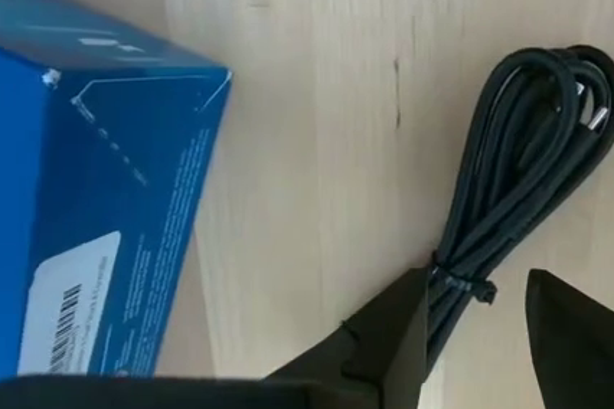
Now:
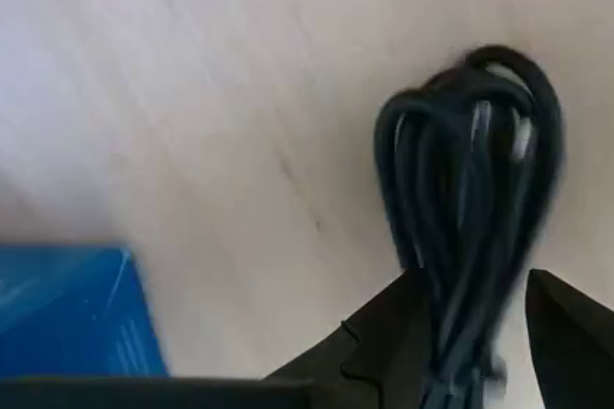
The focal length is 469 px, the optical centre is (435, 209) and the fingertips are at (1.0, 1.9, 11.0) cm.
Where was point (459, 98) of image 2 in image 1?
[570, 70]
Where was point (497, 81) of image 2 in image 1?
[589, 73]
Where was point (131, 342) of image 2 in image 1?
[200, 146]
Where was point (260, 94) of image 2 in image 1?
[409, 0]
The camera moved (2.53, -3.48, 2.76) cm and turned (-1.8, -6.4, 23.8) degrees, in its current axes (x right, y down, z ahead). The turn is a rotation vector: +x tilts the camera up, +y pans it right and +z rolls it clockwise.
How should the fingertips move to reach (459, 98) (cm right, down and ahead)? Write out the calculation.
Same point in image 1: (570, 70)
Lens distortion: small
With the camera's turn undone = (570, 70) rotated by (1.8, 6.4, -23.8) degrees = (554, -6)
Shift in y = -6 - 98 = -104 px
Pixels from centre = -6 - 209 = -215 px
Depth = (focal length × move down - pixels from centre × move ahead) / shift = (469 × (-3.48) - (-215) × 2.76) / (-104) = (-1632.12 - (-593.4)) / (-104) = -1038.72 / (-104) = 10.0 cm
Right of the camera = (x - centre x) × depth / focal length = (459 - 435) × 10.0 / 469 = 0.5 cm
Down from the camera = (y - centre y) × depth / focal length = (98 - 209) × 10.0 / 469 = -2.4 cm
Offset = (right, down, depth) - fingertips = (0.5, -2.4, 10.0) - (1.0, 1.9, 11.0) = (-0.5, -4.3, -1.0) cm
Would the fingertips close on that exact spot? no
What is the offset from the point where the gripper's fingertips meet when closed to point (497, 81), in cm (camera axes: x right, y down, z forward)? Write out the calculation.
Same point in image 1: (589, 73)
Lens distortion: small
With the camera's turn undone = (589, 73) rotated by (1.8, 6.4, -23.8) degrees = (574, -12)
Shift in y = -12 - 81 = -93 px
Pixels from centre = -12 - 209 = -221 px
Depth = (focal length × move down - pixels from centre × move ahead) / shift = (469 × (-3.48) - (-221) × 2.76) / (-93) = (-1632.12 - (-609.96)) / (-93) = -1022.16 / (-93) = 11.0 cm
Right of the camera = (x - centre x) × depth / focal length = (497 - 435) × 11.0 / 469 = 1.5 cm
Down from the camera = (y - centre y) × depth / focal length = (81 - 209) × 11.0 / 469 = -3.0 cm
Offset = (right, down, depth) - fingertips = (1.5, -3.0, 11.0) - (1.0, 1.9, 11.0) = (0.5, -4.9, 0.0) cm
Would the fingertips close on that exact spot? no
